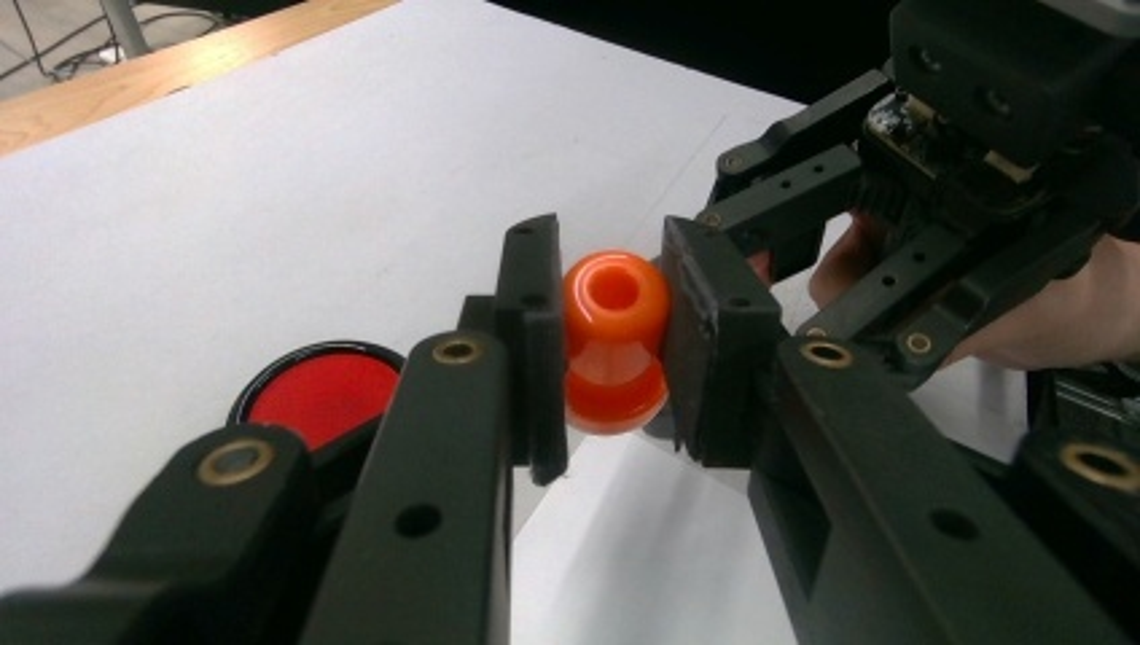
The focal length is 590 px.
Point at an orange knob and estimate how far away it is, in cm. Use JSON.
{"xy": [614, 288], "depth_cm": 10.3}
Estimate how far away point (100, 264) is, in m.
0.255
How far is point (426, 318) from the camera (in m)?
0.257
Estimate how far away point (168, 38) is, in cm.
179.6
